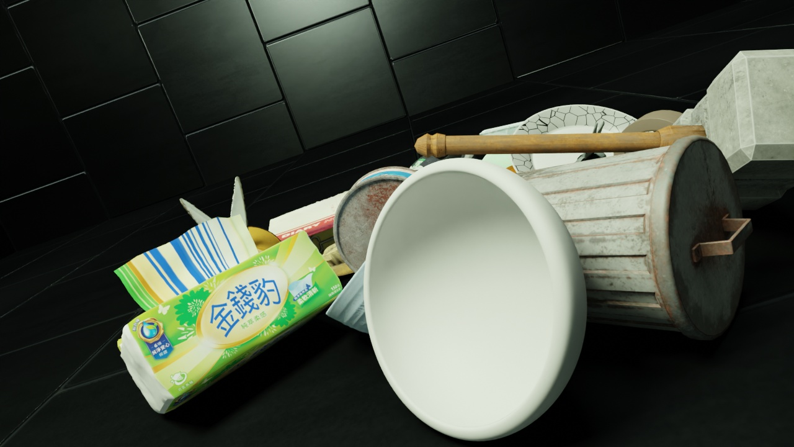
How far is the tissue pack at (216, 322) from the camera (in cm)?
55.6
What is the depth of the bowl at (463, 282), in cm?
38.0
